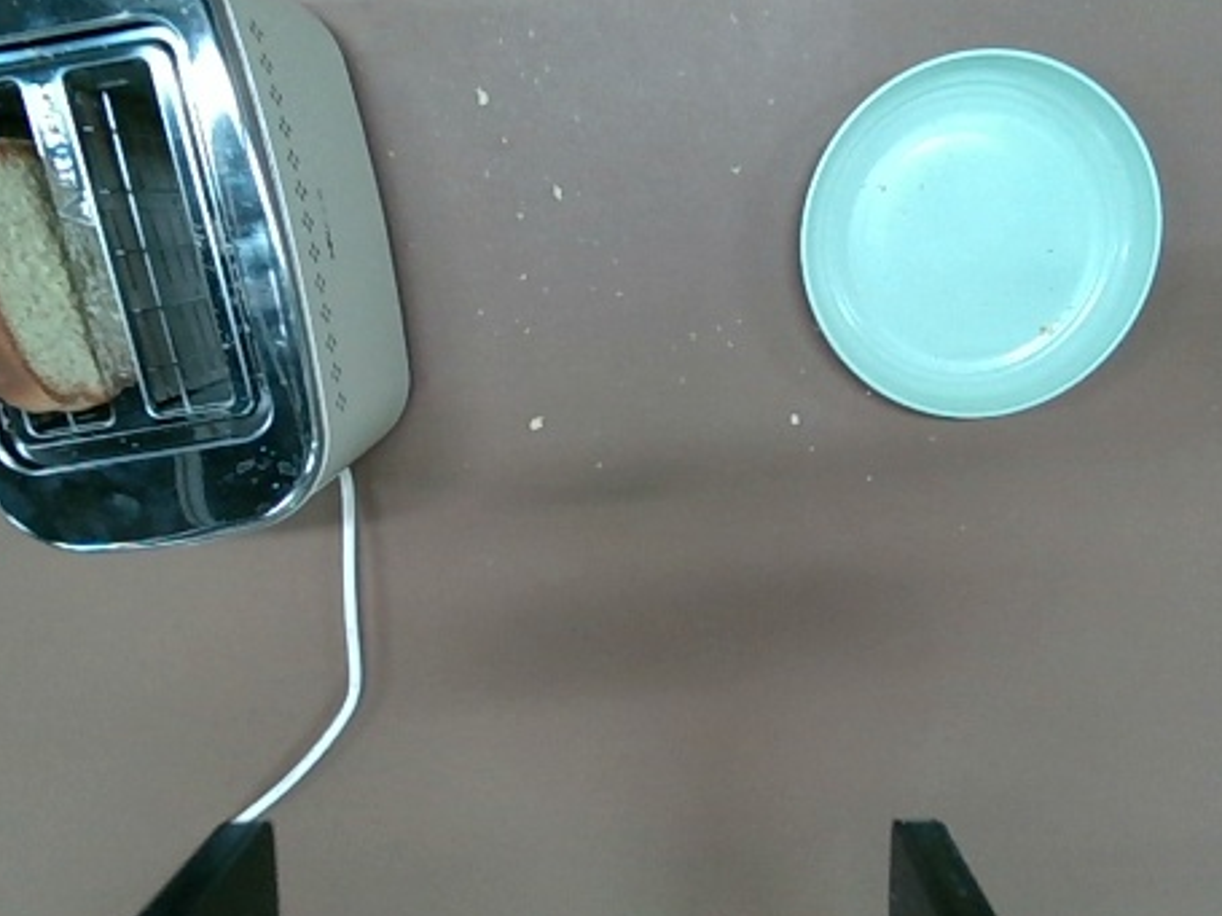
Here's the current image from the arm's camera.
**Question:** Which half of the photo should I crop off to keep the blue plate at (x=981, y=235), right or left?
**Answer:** Left

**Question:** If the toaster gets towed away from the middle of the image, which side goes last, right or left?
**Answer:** Right

